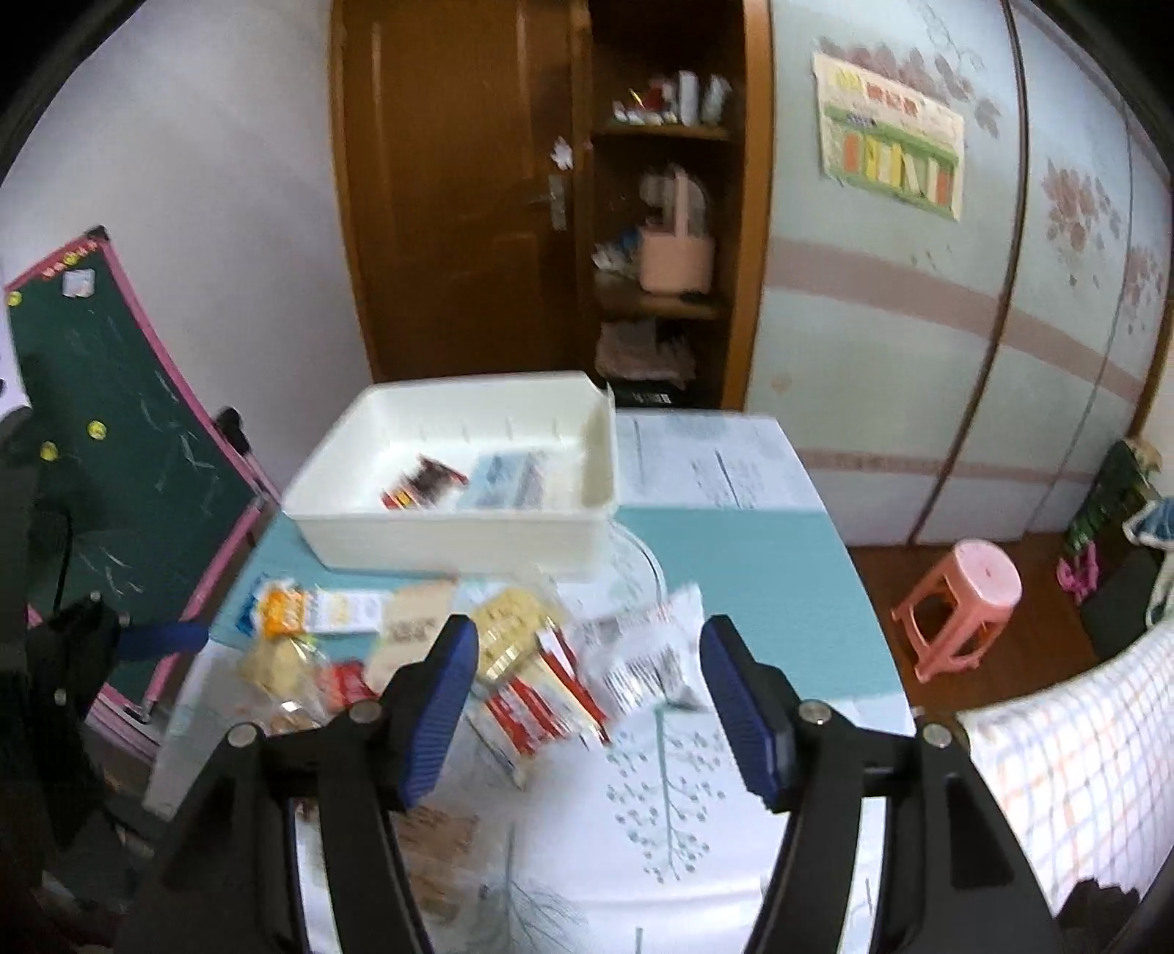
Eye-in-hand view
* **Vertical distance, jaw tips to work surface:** 201 mm
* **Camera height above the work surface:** 313 mm
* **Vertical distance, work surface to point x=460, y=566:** 17 mm
